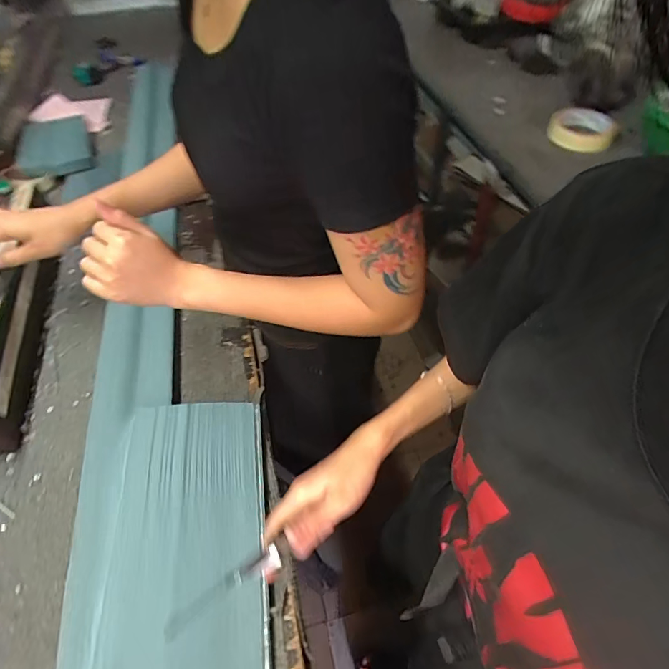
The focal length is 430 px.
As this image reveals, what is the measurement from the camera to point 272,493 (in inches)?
18.35

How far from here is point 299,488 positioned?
0.377 metres

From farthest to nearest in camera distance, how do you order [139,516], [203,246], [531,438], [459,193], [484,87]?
[459,193] > [484,87] > [203,246] > [139,516] > [531,438]

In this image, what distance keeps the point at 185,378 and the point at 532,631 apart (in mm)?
461

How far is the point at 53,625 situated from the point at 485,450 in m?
0.426

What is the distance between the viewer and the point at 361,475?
0.378 metres

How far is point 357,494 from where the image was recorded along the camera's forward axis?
1.216 feet

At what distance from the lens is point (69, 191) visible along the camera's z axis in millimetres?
807

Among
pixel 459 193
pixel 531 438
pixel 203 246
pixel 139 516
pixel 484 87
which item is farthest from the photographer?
pixel 459 193

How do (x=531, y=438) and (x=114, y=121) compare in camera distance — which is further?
(x=114, y=121)

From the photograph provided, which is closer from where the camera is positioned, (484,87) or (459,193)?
(484,87)

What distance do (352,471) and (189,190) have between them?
44.1cm

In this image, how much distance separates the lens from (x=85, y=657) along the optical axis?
0.359 metres

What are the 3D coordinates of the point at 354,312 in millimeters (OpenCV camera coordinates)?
(22, -24, 467)

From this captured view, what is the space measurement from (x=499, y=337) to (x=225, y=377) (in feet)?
1.172

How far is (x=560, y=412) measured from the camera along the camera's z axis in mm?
235

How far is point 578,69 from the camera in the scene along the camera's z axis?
805 mm

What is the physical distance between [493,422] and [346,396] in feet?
1.925

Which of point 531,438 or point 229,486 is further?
point 229,486

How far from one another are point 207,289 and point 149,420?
0.162 meters

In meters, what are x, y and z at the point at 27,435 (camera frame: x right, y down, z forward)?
(-0.368, 0.121, 0.511)

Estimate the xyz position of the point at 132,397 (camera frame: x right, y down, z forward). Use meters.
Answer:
(-0.228, 0.072, 0.482)

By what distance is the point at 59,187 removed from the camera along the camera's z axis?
0.797m
